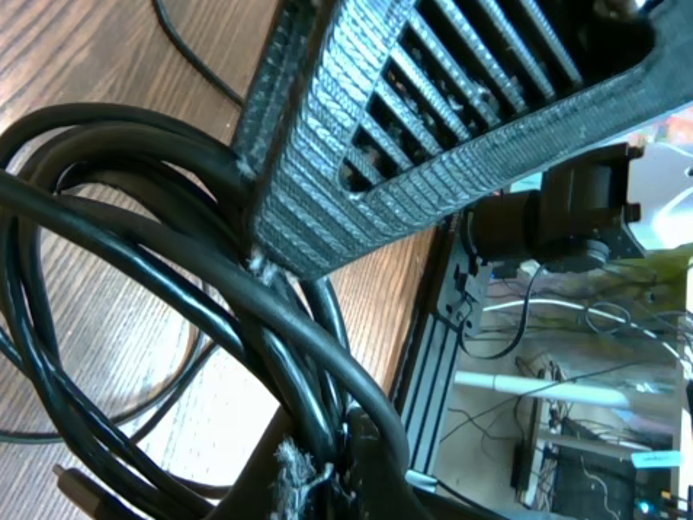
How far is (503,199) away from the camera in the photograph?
1.331 ft

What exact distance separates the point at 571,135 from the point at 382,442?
5.6cm

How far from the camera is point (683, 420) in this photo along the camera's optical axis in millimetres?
1139

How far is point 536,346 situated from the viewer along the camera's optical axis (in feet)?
5.70

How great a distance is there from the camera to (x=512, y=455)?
7.394 feet

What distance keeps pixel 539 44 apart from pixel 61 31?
0.27m

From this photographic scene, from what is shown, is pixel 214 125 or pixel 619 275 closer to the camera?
pixel 214 125

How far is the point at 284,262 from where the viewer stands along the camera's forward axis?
0.08 metres

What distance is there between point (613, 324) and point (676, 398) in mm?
252

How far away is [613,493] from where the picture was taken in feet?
6.83

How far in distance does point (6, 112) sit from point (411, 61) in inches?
9.48

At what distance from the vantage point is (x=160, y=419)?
10.55 inches

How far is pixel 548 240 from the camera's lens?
0.36 m

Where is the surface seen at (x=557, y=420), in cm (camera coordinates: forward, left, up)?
(237.1, -104.9, -80.1)

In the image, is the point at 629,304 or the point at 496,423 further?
the point at 496,423

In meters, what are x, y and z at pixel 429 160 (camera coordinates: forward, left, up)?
(0.070, -0.012, 0.015)

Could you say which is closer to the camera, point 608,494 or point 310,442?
point 310,442

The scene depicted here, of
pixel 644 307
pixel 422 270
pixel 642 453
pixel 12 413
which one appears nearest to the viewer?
pixel 12 413

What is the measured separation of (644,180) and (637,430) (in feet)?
7.24

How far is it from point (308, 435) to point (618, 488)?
2523mm

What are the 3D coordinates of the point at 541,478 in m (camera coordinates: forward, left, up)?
(2.254, -0.924, -1.040)

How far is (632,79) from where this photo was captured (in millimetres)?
69

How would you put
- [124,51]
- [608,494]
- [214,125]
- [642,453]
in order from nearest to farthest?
[124,51] < [214,125] < [642,453] < [608,494]
